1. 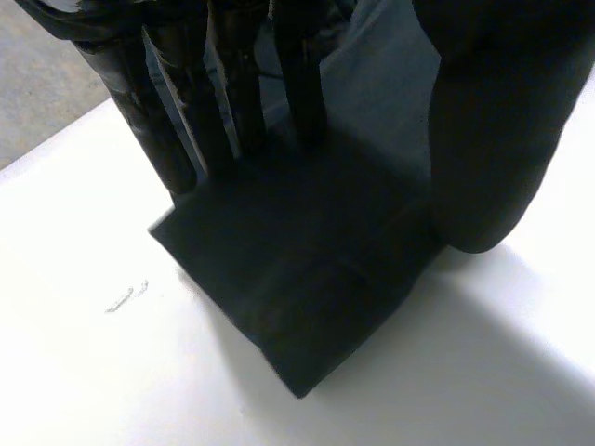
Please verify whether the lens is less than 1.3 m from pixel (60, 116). yes
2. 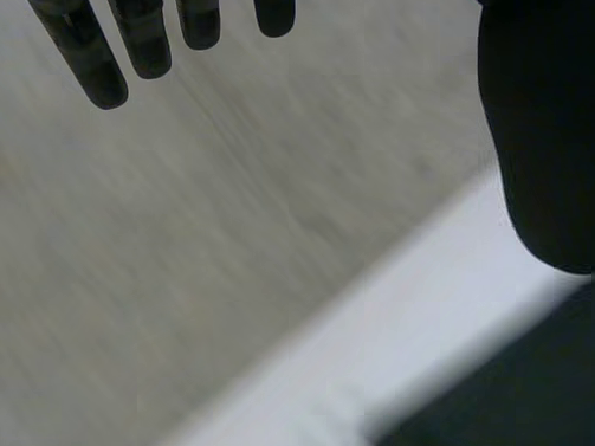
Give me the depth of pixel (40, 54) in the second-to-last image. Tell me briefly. 0.558 m from the camera.
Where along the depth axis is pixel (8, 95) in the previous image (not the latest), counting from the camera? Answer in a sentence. I'd estimate 0.563 m.
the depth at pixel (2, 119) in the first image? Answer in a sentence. Pixel (2, 119) in the first image sits about 0.571 m away.
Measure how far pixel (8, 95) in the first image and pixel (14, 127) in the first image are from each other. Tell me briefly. Roughly 0.048 m.
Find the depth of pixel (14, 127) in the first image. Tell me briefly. Approximately 0.582 m.
